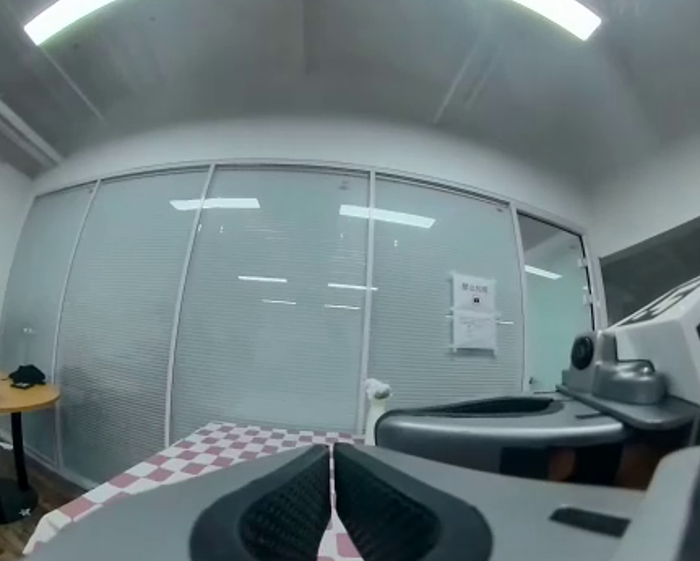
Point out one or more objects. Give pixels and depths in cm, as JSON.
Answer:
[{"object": "checked cloth", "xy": [229, 438], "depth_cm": 85.5}]

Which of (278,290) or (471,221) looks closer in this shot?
(278,290)

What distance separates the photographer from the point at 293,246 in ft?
4.64

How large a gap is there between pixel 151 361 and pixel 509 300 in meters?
2.27

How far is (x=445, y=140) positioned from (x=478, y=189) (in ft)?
1.64

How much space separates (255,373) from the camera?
1.18 metres

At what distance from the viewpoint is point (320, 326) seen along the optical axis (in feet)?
4.26

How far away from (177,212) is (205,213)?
21.3 centimetres

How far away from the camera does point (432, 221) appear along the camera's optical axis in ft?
5.21

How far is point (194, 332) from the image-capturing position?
1.19 meters

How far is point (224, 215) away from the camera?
1.43m

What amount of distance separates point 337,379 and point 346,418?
0.720 feet

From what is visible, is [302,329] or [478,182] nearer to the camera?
[302,329]

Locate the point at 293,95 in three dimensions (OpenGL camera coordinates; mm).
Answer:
(-434, 1569, -1812)

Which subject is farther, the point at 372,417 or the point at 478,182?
the point at 478,182

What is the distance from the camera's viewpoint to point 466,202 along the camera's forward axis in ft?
5.53

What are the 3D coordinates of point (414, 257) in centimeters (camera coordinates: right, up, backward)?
(39.5, 14.2, -148.9)

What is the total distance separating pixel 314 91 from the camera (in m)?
1.84
